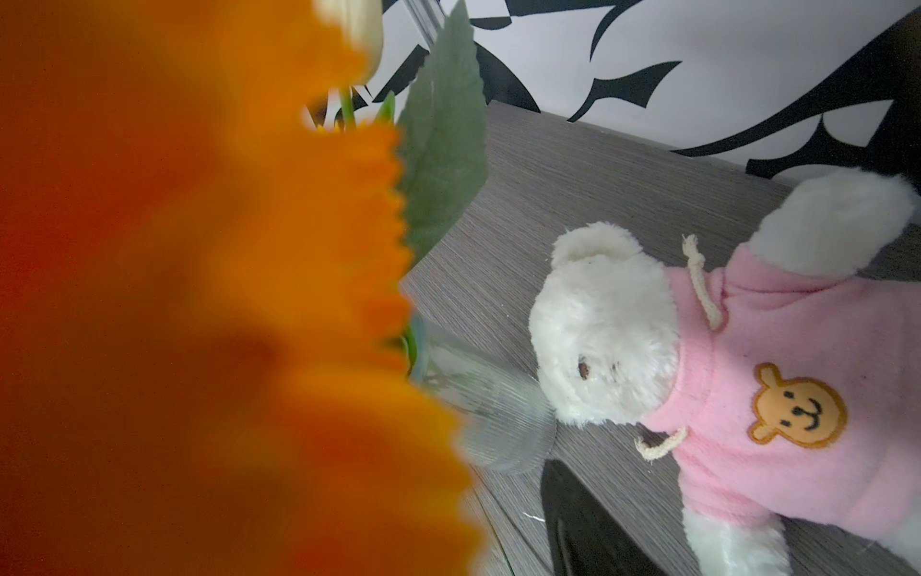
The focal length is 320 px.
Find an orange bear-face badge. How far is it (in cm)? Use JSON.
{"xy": [801, 411], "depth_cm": 15.4}
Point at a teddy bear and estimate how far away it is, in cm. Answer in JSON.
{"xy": [762, 358], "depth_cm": 16.3}
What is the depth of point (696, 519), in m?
0.188
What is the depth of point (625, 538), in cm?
6.3
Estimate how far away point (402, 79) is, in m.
0.506
